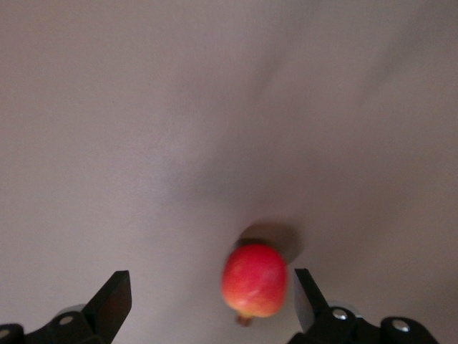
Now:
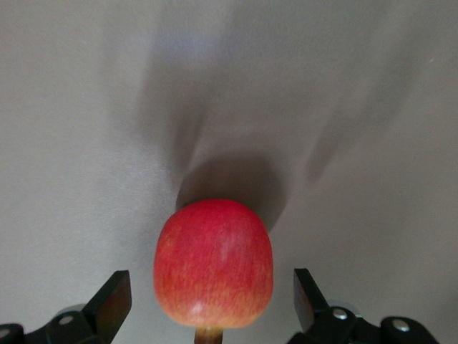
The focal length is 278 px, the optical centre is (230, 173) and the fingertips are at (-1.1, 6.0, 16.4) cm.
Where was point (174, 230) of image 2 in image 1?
[241, 261]
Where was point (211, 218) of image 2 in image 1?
[260, 260]
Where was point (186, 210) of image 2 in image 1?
[247, 251]
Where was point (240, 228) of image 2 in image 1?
[273, 268]
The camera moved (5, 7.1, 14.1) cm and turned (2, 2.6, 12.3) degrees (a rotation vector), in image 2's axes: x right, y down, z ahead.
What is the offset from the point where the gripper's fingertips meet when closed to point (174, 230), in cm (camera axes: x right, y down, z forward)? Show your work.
Same point in image 1: (241, 261)
Lens distortion: small
Corrected for the turn = (241, 261) rotated by (-2, -2.6, -12.3) degrees = (248, 268)
Shift in x = 248 - 174 = 74 px
Pixels from centre = 248 - 230 = 18 px
Depth = (focal length * move right - pixels from centre * move ahead) / shift = (278 * 5 - 18 * 14.1) / 74 = (1390 - 253.8) / 74 = 1136.2 / 74 = 15.4 cm
Right of the camera = (x - centre x) * depth / focal length = (174 - 230) * 15.4 / 278 = -3.1 cm
Down from the camera = (y - centre y) * depth / focal length = (230 - 173) * 15.4 / 278 = 3.2 cm
From the fingertips = (right, down, depth) - fingertips = (-3.1, 3.2, 15.4) - (-1.1, 6.0, 16.4) = (-2.0, -2.8, -1.0) cm
Between the fingers? no
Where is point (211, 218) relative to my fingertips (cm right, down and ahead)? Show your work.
Same point in image 1: (260, 260)
Lens distortion: small
Corrected for the turn = (260, 260) rotated by (-2, -2.6, -12.3) degrees = (267, 263)
Shift in x = 267 - 211 = 56 px
Pixels from centre = 267 - 230 = 37 px
Depth = (focal length * move right - pixels from centre * move ahead) / shift = (278 * 5 - 37 * 14.1) / 56 = (1390 - 521.7) / 56 = 868.3 / 56 = 15.5 cm
Right of the camera = (x - centre x) * depth / focal length = (211 - 230) * 15.5 / 278 = -1.1 cm
Down from the camera = (y - centre y) * depth / focal length = (218 - 173) * 15.5 / 278 = 2.5 cm
From the fingertips = (right, down, depth) - fingertips = (-1.1, 2.5, 15.5) - (-1.1, 6.0, 16.4) = (0.0, -3.5, -0.9) cm
Between the fingers? no
